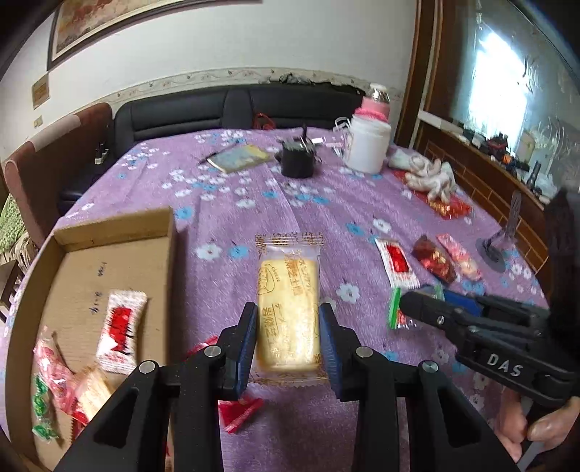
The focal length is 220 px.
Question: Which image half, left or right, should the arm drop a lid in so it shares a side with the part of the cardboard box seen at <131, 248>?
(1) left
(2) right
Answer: 1

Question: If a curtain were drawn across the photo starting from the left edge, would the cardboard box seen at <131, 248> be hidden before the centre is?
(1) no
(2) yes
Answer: 2

